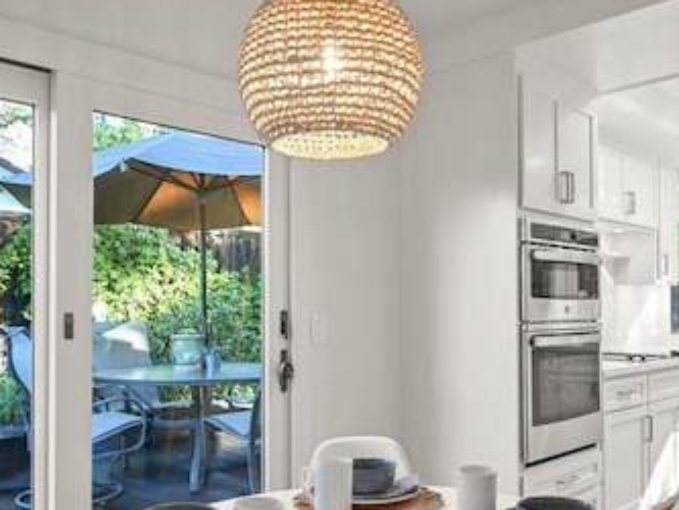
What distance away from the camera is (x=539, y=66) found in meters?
3.11

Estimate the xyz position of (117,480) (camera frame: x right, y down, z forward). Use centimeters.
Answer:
(-78, 80, 248)

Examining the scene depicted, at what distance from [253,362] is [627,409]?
2034 mm

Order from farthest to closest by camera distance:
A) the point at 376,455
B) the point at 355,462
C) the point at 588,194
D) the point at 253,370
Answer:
the point at 588,194 → the point at 253,370 → the point at 376,455 → the point at 355,462

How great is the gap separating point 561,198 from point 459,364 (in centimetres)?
89

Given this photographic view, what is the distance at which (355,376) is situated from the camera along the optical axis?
3127mm

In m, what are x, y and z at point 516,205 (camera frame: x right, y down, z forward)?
(0.76, -0.21, 2.95)

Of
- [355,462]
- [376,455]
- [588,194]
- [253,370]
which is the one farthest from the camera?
[588,194]

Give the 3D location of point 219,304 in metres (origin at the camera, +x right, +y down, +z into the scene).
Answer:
(-0.47, 0.20, 2.80)

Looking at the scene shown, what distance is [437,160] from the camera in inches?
128

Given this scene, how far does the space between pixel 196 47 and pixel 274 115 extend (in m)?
1.39

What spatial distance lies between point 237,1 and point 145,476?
1.86 meters

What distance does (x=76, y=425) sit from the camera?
7.67ft

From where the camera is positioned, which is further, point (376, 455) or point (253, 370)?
point (253, 370)

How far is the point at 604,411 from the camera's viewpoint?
133 inches

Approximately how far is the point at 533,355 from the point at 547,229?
58cm

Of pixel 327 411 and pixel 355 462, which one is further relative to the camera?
pixel 327 411

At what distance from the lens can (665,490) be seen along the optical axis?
12.6 ft

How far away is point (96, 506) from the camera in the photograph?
2.40m

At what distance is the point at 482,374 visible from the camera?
299 centimetres

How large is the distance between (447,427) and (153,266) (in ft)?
4.77

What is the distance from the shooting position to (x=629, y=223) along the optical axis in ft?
13.9

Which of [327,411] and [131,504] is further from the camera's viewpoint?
[327,411]
